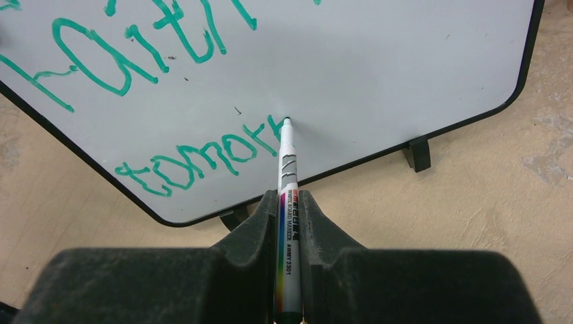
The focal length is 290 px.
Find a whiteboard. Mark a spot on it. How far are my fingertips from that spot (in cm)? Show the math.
Where the fingertips would meet: at (288, 197), depth ≈ 15.0 cm
Whiteboard: at (161, 82), depth ≈ 17.0 cm
Ahead = object depth - fingertip depth = 17.0 - 15.0 = 2.0 cm
Right of the fingertips ≈ -7.4 cm
Down from the fingertips ≈ -6.5 cm
Straight-line distance = √(ahead² + right² + down²) = √(2.0² + (-7.4)² + (-6.5)²) = 10.1 cm
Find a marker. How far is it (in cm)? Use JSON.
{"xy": [287, 281], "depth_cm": 9.9}
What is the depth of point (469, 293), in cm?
3.1
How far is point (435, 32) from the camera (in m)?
0.171
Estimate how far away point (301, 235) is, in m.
0.110
